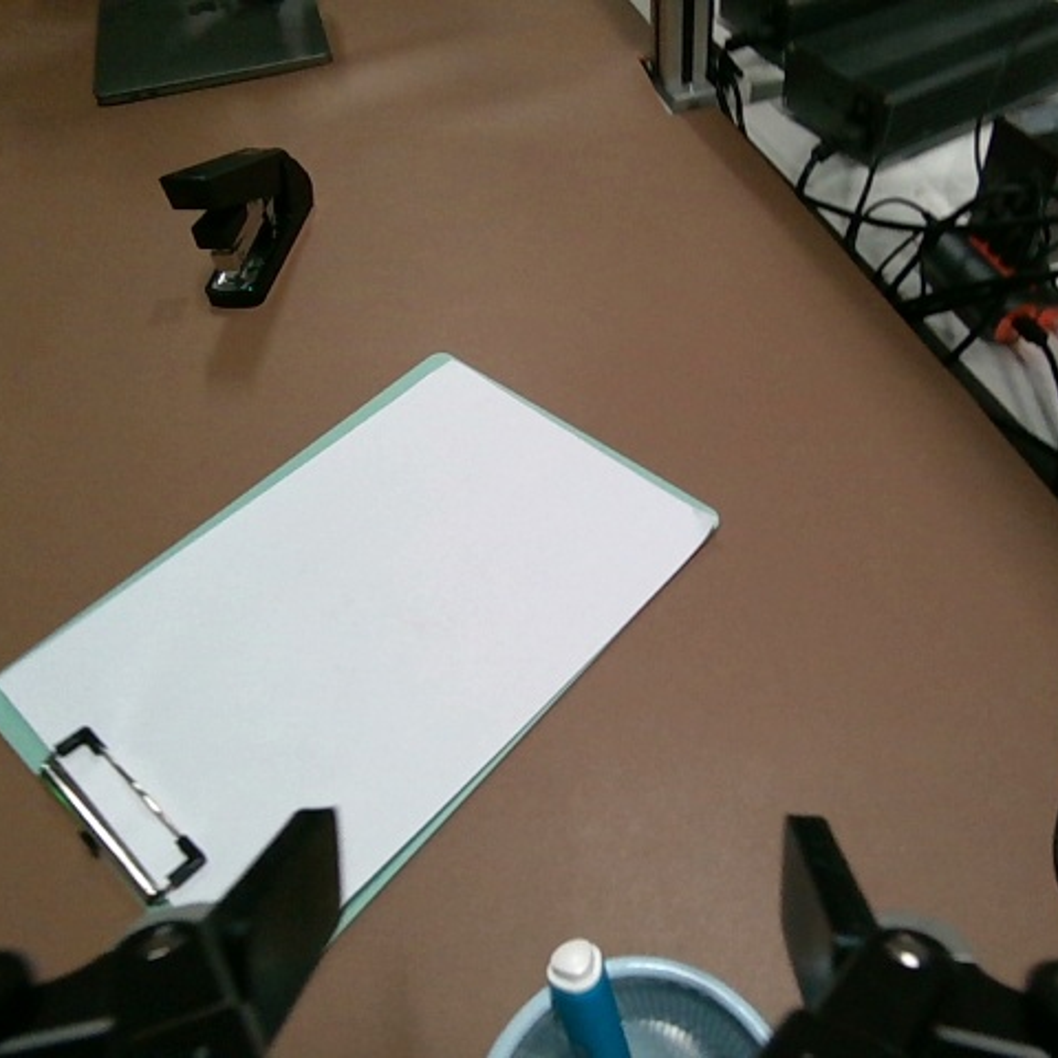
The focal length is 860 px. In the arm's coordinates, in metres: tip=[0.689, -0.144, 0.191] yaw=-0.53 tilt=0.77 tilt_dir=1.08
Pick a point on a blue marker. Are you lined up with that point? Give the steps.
Blue marker: at (583, 995)
Where the gripper would land if lowered vertically: (595, 935)
Offset right in the image ≈ -0.003 m
Offset up in the image ≈ -0.015 m
Image right, in the arm's axes = (cos(yaw), sin(yaw)) = (cos(-0.53), sin(-0.53)) = (0.863, -0.506)
Image up, in the arm's axes = (-sin(yaw), cos(yaw)) = (0.506, 0.863)
Move = offset right × image right + offset up × image up = -0.003 × (0.863, -0.506) + (-0.015) × (0.506, 0.863) = (-0.010, -0.011) m
Goal = tip + move = (0.689, -0.144) + (-0.010, -0.011) = (0.679, -0.155) m
Length of the move = √((-0.010)² + (-0.011)²) = 0.015 m
Lined up (within 0.02 m)? 0.015 < 0.02, so yes
